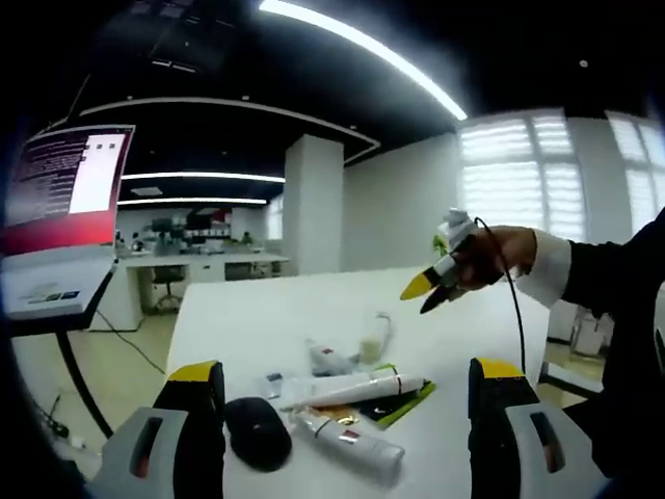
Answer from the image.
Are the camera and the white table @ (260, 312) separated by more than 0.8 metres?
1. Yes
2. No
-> 2
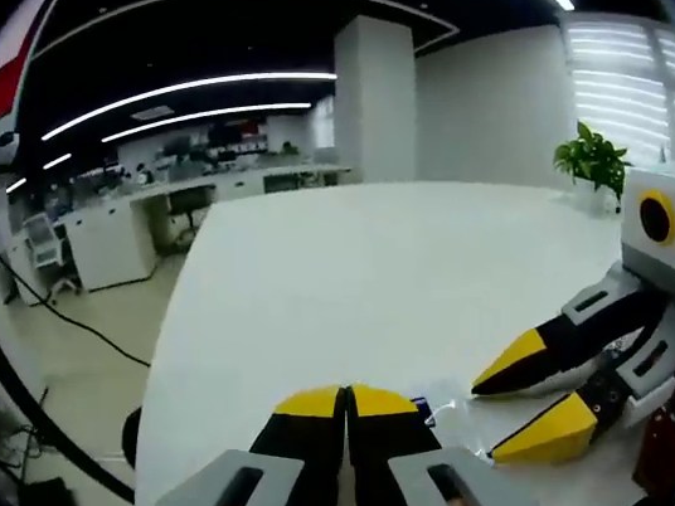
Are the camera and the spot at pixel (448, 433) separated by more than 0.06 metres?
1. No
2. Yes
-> 2
